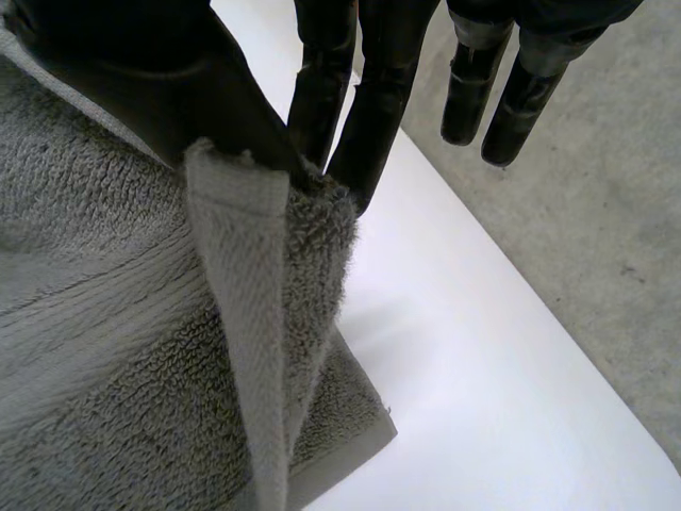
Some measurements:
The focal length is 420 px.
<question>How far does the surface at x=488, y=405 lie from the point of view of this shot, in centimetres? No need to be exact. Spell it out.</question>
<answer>thirty-six centimetres</answer>
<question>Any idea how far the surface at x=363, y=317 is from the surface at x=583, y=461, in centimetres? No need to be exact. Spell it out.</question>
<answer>twenty-six centimetres</answer>
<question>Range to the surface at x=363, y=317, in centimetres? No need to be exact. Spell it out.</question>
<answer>thirty-four centimetres</answer>
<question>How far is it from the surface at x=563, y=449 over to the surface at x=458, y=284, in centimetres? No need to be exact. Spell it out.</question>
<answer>eighteen centimetres</answer>
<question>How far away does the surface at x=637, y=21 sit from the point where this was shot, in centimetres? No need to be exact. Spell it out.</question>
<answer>forty-eight centimetres</answer>
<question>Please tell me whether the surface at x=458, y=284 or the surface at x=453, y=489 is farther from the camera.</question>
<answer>the surface at x=458, y=284</answer>
